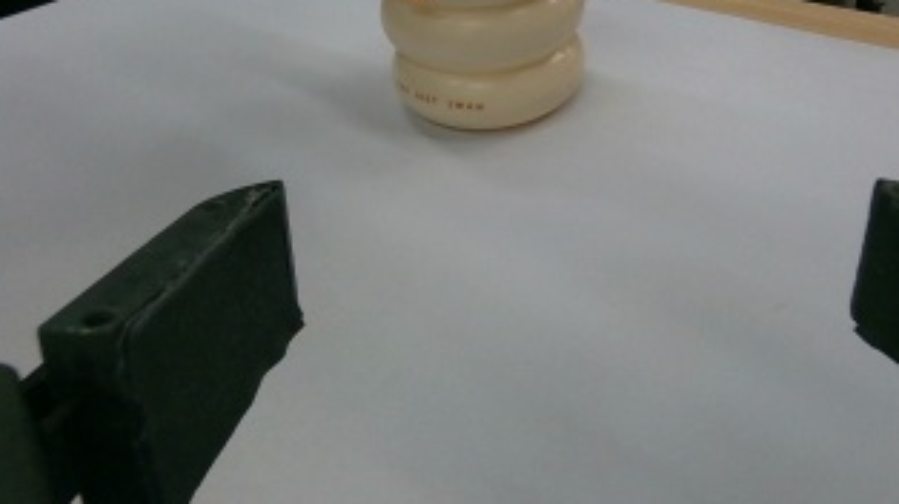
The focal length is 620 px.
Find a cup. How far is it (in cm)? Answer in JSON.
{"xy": [479, 1], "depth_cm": 26.9}
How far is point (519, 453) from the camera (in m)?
0.181
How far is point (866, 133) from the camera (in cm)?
29.4
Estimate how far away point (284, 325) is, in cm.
8.8
